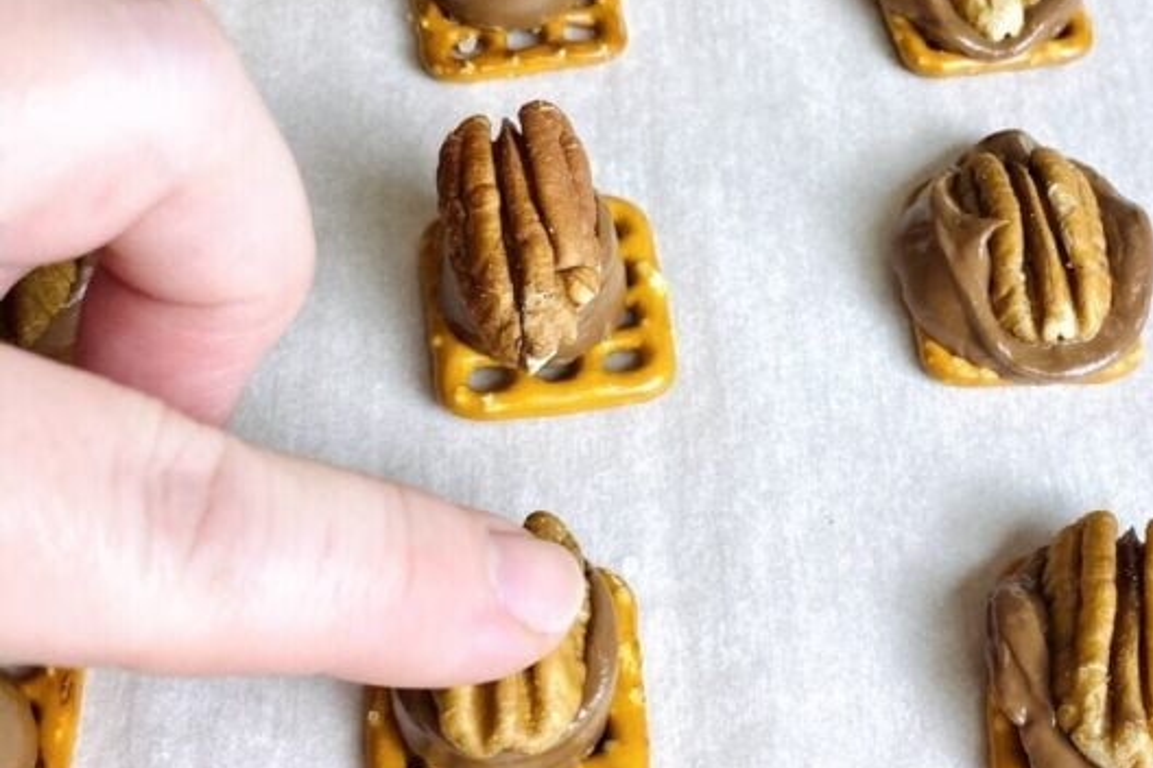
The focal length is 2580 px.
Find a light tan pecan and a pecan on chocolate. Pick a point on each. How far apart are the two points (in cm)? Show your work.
Light tan pecan: at (1125, 642), depth ~ 27.2 cm
Pecan on chocolate: at (522, 234), depth ~ 28.5 cm
Gap in the image plane ~ 7.8 cm
Depth gap = 28.5 - 27.2 = 1.3 cm
Straight-line distance = sqrt(gap in the image plane**2 + depth gap**2) = sqrt(7.8**2 + 1.3**2) = 7.9 cm
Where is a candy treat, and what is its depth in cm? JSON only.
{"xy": [518, 753], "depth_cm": 26.3}
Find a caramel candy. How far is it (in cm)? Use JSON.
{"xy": [1132, 679], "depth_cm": 27.0}
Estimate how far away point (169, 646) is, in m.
0.210
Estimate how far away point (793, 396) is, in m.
0.297
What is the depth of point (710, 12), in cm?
32.6
